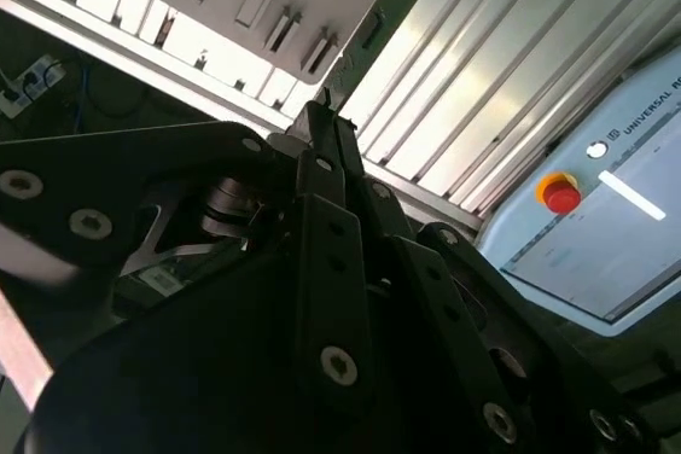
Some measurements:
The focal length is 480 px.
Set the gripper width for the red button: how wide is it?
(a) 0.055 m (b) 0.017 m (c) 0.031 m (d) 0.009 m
(c)
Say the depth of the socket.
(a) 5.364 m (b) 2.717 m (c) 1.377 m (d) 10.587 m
(c)
